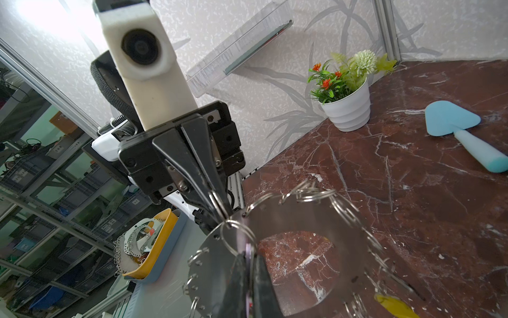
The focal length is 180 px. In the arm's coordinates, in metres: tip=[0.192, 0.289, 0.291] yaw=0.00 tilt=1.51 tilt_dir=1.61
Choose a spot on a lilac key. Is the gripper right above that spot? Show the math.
Lilac key: at (248, 255)
Going straight down, the gripper lands: below the image
Error right in the image: about 0.005 m
Error up in the image: about -0.001 m
Image right, in the arm's axes = (cos(yaw), sin(yaw)) = (cos(0.00), sin(0.00)) = (1.000, 0.000)
Image up, in the arm's axes = (-sin(yaw), cos(yaw)) = (0.000, 1.000)
Move = error right * image right + error up * image up = 0.005 * (1.000, 0.000) + (-0.001) * (0.000, 1.000) = (0.005, -0.001) m
New position = tip + move = (0.192, 0.289) + (0.005, -0.001) = (0.197, 0.288) m
Length of the move = sqrt(0.005^2 + (-0.001)^2) = 0.005 m
Lined up (within 0.02 m)? 0.005 < 0.02, so yes
